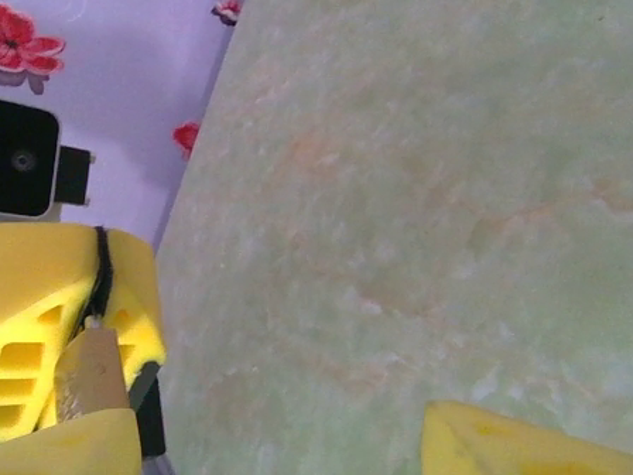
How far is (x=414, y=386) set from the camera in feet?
0.867

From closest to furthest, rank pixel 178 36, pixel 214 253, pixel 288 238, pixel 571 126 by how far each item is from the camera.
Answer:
pixel 571 126 < pixel 288 238 < pixel 214 253 < pixel 178 36

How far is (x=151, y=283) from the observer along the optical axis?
5.57 inches

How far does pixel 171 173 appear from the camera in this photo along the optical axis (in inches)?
28.28

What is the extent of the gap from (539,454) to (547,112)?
20.5 centimetres

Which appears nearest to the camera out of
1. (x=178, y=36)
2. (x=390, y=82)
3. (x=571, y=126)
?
(x=571, y=126)

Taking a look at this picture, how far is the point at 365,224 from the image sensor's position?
329 mm

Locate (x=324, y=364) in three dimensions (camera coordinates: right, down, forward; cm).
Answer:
(0.4, 7.3, 32.4)

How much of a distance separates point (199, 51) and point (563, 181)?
585mm

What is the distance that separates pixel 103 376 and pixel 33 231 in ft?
0.127

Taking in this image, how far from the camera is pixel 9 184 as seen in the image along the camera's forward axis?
18.7 centimetres

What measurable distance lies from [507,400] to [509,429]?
156 millimetres

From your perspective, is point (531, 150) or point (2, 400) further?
point (531, 150)

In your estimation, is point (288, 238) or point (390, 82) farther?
point (288, 238)

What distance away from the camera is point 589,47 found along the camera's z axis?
0.779ft

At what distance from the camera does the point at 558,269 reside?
8.75 inches

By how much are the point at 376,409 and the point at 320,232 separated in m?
0.127

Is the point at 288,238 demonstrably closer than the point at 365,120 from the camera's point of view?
No

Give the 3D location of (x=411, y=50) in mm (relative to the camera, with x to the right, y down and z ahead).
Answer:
(58, -115, 339)

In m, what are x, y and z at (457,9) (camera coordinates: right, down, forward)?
(0.080, -0.130, 0.315)

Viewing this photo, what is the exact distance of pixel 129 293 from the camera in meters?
0.123

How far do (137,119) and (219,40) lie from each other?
154mm

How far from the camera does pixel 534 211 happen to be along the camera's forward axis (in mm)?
238
